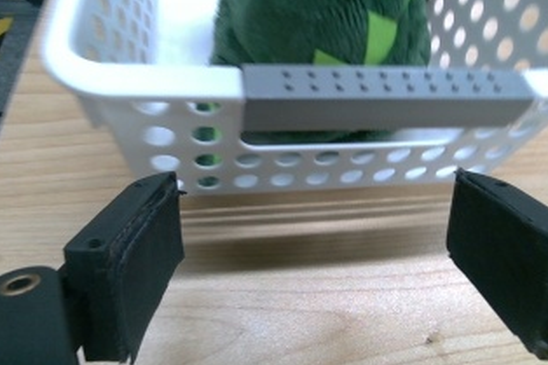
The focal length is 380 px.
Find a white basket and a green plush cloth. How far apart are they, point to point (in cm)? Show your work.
White basket: pixel (520, 32), depth ≈ 15.6 cm
Green plush cloth: pixel (308, 13), depth ≈ 11.1 cm
Offset across the image ≈ 9.3 cm
Depth offset = 15.6 - 11.1 = 4.5 cm
Straight-line distance = √(offset across the image² + depth offset²) = √(9.3² + 4.5²) = 10.3 cm
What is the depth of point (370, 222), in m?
0.164
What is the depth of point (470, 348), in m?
0.139
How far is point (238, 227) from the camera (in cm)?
15.6
